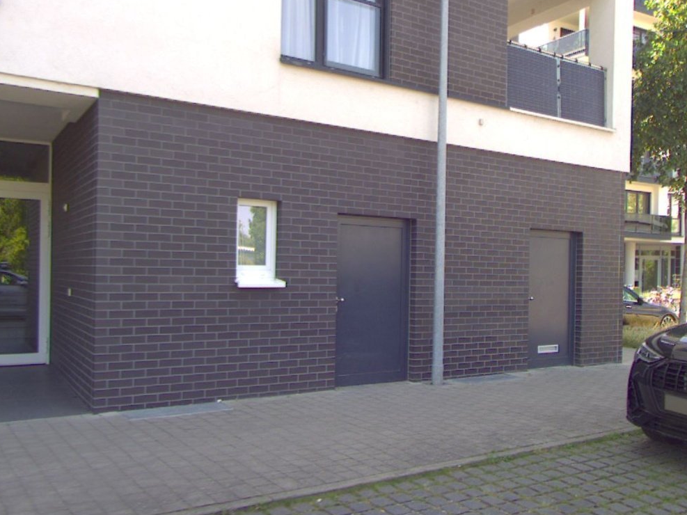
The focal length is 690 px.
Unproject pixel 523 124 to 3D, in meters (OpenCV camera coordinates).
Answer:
(2.55, -1.81, 9.80)

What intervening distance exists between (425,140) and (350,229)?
5.26 feet

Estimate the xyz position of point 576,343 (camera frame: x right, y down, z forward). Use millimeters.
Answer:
(3610, 1281, 10610)

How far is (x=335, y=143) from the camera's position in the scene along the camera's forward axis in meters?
8.01

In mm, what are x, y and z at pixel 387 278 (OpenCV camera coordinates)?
(553, 257, 8672)

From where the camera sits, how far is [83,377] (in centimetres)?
668

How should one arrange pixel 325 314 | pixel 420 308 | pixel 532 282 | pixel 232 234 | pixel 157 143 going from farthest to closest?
1. pixel 532 282
2. pixel 420 308
3. pixel 325 314
4. pixel 232 234
5. pixel 157 143

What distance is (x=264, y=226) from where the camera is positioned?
25.2 ft

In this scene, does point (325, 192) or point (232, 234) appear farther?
point (325, 192)

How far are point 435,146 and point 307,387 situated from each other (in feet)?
10.7

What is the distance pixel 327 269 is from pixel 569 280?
14.9 ft

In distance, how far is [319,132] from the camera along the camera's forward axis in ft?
26.1

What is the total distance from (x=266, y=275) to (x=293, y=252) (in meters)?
0.40

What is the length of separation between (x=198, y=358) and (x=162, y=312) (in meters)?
0.61

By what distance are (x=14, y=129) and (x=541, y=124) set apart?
727cm

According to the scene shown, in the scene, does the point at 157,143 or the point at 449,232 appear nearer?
the point at 157,143

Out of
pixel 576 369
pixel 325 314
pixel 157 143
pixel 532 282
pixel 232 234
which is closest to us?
pixel 157 143

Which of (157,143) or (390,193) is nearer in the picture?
(157,143)

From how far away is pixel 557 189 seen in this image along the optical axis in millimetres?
10307

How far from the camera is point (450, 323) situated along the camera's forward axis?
9087 millimetres

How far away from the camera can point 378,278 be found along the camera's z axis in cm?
861

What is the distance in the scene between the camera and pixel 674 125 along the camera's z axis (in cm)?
1518

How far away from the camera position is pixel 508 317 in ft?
31.9
